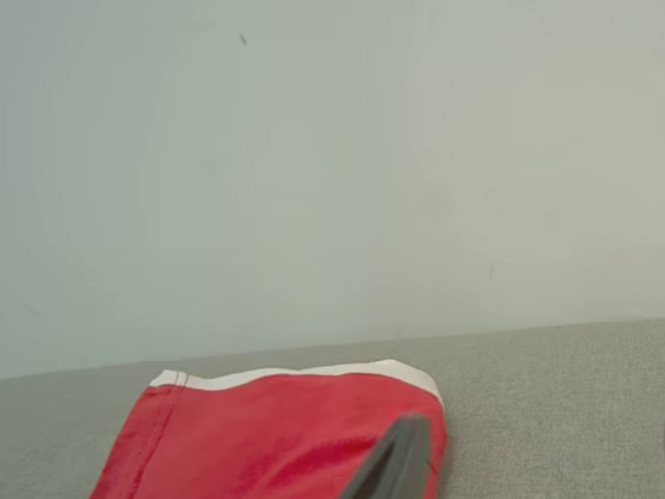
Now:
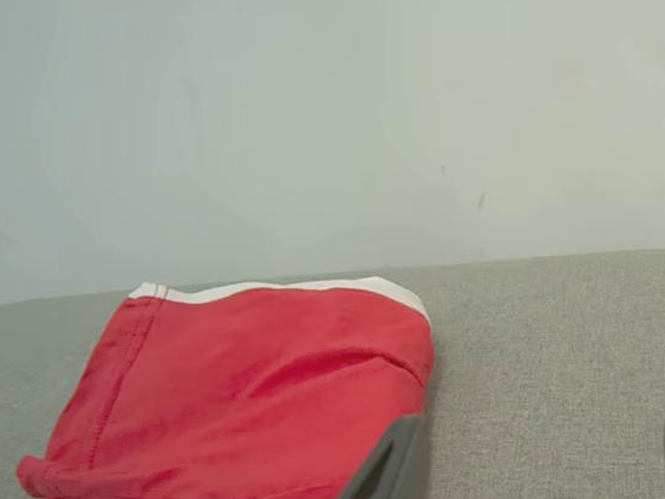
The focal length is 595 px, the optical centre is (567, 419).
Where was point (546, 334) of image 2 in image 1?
[556, 412]
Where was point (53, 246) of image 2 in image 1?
[74, 316]
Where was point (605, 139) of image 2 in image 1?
[609, 211]
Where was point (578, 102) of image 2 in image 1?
[582, 176]
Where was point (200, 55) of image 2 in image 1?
[220, 138]
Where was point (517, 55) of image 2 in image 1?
[524, 134]
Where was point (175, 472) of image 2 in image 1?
out of view
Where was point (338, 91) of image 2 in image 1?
[352, 170]
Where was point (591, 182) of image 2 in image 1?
[596, 250]
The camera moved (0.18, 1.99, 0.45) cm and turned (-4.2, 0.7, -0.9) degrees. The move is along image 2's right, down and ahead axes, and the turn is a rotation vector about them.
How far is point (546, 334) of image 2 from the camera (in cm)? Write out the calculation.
In image 1: (556, 412)
Lens distortion: small
With the camera's turn undone = (556, 412) rotated by (4.2, -0.7, 0.9) degrees = (549, 368)
Parallax in y = 368 - 334 = 34 px
Pixels from centre = 368 - 419 = -51 px
Depth = (focal length * move down - pixels from centre * move ahead) / parallax = (595 * 1.99 - (-51) * 0.45) / 34 = (1184.05 - (-22.95)) / 34 = 1207 / 34 = 35.5 cm
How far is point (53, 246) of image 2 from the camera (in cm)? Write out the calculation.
In image 1: (74, 316)
Lens distortion: too large to triangulate
Depth ≈ 67.8 cm
